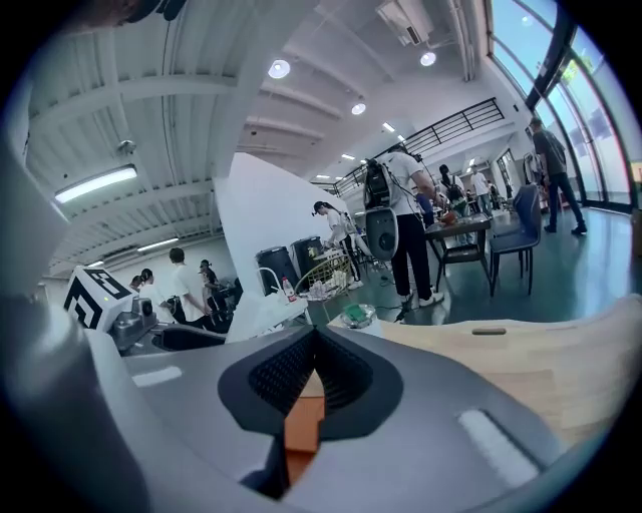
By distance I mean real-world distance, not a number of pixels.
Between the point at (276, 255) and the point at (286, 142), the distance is 6.0 metres.
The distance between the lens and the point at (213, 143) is 1.4 metres.
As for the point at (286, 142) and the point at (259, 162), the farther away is the point at (286, 142).
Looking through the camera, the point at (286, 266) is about 2.6 metres away.
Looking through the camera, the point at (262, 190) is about 2.9 metres away.
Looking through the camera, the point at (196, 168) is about 1.8 metres away.
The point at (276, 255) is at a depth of 2.5 metres.
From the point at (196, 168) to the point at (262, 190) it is 1.4 metres.
